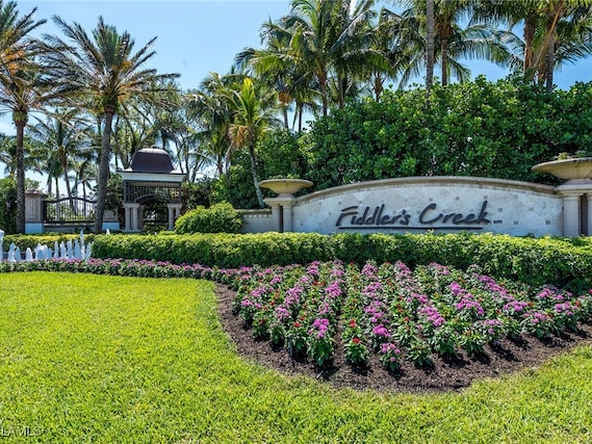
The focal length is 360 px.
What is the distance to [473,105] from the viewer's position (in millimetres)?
11045

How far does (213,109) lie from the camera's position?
890 inches

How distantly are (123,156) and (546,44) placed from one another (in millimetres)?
29983

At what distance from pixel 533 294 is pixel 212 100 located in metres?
21.2

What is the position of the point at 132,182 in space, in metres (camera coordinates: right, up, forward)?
(-9.67, 2.35, 21.66)

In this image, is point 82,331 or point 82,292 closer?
point 82,331

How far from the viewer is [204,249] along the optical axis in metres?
9.96

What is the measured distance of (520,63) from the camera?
19796 millimetres

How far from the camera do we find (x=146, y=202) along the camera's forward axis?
876 inches

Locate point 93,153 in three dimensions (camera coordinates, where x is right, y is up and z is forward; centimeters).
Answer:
(-2039, 691, 3683)

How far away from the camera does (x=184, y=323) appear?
556 cm

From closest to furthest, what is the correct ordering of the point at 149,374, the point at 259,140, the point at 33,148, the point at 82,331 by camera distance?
1. the point at 149,374
2. the point at 82,331
3. the point at 259,140
4. the point at 33,148

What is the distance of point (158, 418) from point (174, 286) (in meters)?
5.15

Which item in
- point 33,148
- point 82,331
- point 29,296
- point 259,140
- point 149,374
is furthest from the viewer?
point 33,148

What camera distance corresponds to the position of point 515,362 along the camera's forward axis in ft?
13.7

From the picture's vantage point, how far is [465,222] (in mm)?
9897

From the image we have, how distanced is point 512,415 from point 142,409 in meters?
3.33

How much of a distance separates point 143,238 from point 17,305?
433 centimetres

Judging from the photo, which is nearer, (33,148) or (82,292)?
(82,292)

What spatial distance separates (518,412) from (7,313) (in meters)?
7.56

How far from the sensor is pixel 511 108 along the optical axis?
10.5m

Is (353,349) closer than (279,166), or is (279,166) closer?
(353,349)

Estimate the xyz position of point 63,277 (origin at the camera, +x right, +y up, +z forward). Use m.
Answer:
(-6.04, -1.44, 9.55)
